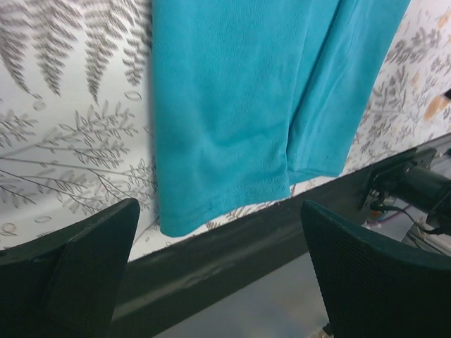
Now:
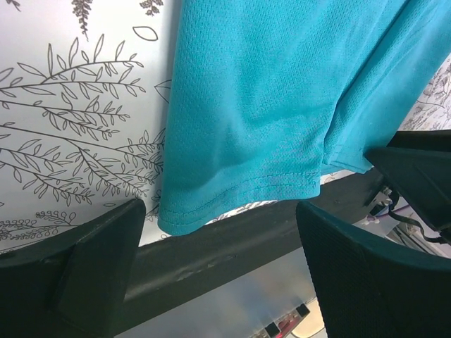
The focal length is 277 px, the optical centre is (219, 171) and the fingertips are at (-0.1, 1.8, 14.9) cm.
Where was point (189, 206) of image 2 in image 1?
[181, 211]
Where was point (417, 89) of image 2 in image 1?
[363, 102]
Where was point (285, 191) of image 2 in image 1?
[260, 196]
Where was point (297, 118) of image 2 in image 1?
[257, 137]
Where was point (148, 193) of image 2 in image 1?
[150, 206]
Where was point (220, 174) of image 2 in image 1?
[202, 185]
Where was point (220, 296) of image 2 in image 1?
[235, 307]
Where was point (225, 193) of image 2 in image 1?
[210, 201]
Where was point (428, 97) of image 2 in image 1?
[383, 106]
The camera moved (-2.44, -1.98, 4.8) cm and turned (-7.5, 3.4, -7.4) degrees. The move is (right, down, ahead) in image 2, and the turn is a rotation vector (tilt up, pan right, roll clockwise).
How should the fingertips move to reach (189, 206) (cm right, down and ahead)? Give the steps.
Match in image 1: (181, 211)
Lens distortion: small
With the camera's turn undone = (181, 211) rotated by (7.5, -3.4, 7.4) degrees = (162, 169)
Parallax in y = 169 - 206 = -37 px
Pixels from centre = 169 - 171 = -2 px
Depth = (focal length * move down - pixels from centre * move ahead) / parallax = (277 * (-1.98) - (-2) * 4.8) / (-37) = (-548.46 - (-9.6)) / (-37) = -538.86 / (-37) = 14.6 cm
Right of the camera = (x - centre x) * depth / focal length = (189 - 219) * 14.6 / 277 = -1.6 cm
Down from the camera = (y - centre y) * depth / focal length = (206 - 171) * 14.6 / 277 = 1.8 cm
From the fingertips = (right, down, depth) - fingertips = (-1.6, 1.8, 14.6) - (-0.1, 1.8, 14.9) = (-1.5, 0.0, -0.3) cm
Would closing now pinch that exact spot? yes
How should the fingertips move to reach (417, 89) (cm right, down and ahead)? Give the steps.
Match in image 1: (363, 102)
Lens distortion: small
With the camera's turn undone = (363, 102) rotated by (7.5, -3.4, 7.4) degrees = (358, 83)
Parallax in x = 358 - 417 = -59 px
Pixels from centre = 358 - 219 = 139 px
Depth = (focal length * move right - pixels from centre * move ahead) / parallax = (277 * (-2.44) - 139 * 4.8) / (-59) = (-675.88 - 667.2) / (-59) = -1343.08 / (-59) = 22.8 cm
Right of the camera: about 16.5 cm
Down from the camera: about -6.8 cm
From the fingertips = (right, down, depth) - fingertips = (16.5, -6.8, 22.8) - (-0.1, 1.8, 14.9) = (16.6, -8.6, 7.9) cm
Would closing now pinch that exact spot? no
